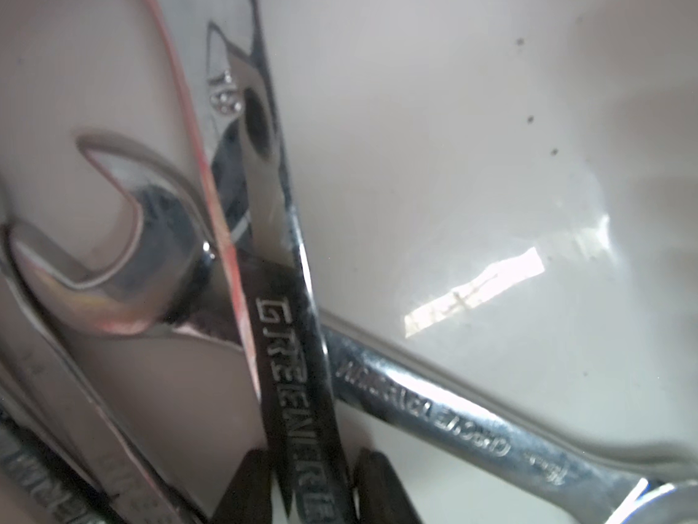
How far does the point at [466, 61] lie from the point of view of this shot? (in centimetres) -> Roughly 7 centimetres.
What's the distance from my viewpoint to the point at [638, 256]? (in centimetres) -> Roughly 9 centimetres.
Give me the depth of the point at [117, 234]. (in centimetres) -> Roughly 8 centimetres.
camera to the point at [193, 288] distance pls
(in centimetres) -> Roughly 8 centimetres.
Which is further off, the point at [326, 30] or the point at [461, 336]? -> The point at [461, 336].
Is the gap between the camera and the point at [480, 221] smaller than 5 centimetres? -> No.
